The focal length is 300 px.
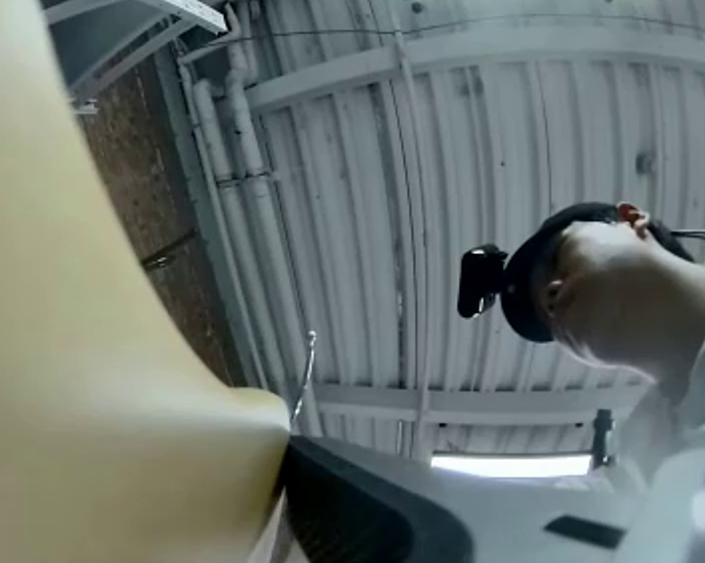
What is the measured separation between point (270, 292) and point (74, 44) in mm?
1393

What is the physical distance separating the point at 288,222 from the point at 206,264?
547 millimetres

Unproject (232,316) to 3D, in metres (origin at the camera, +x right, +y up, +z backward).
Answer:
(-0.705, -0.213, -1.694)

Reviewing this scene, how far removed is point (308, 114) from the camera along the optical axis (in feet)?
4.913

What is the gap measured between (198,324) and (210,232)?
510mm

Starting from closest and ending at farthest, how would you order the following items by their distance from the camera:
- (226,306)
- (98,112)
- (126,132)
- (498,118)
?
(98,112), (126,132), (498,118), (226,306)

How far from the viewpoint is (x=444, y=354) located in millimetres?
1926

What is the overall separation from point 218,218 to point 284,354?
900 mm

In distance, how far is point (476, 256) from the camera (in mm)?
402

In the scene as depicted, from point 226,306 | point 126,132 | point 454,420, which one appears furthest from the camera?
point 454,420

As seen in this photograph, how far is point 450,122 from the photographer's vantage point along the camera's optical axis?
1423 mm

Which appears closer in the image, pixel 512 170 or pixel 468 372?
pixel 512 170

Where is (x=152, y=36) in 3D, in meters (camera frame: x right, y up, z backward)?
(-0.900, 1.294, -1.061)

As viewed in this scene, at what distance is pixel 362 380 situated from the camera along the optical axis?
7.032 feet

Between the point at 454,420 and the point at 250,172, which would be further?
the point at 454,420

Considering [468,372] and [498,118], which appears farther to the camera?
[468,372]

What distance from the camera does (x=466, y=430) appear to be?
2166 mm

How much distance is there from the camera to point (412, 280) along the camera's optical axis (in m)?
1.784

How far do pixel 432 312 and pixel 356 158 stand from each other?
93.5 cm

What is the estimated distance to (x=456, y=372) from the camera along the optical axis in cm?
196.2

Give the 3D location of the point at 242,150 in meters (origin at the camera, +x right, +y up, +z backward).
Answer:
(-0.460, 0.597, -1.226)

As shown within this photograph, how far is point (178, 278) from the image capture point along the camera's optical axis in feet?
4.193

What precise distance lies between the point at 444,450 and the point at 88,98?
2.978 meters
